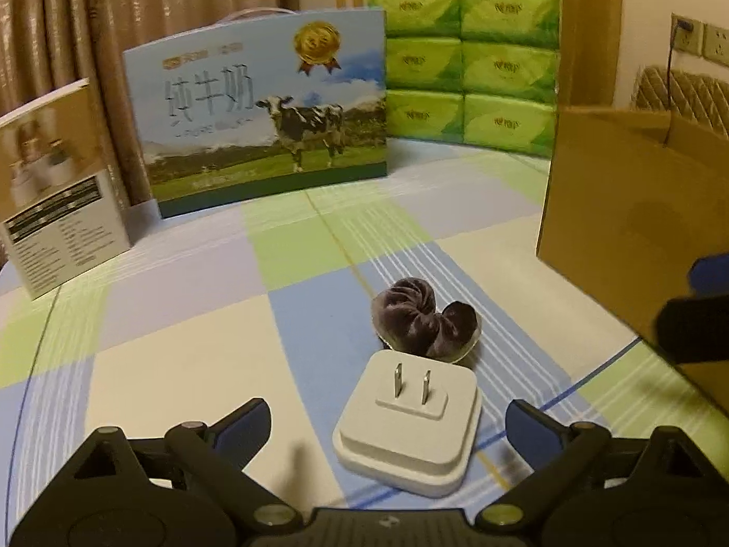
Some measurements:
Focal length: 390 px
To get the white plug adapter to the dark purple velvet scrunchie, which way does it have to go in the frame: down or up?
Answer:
up
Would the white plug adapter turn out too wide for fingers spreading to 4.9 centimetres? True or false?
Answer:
true
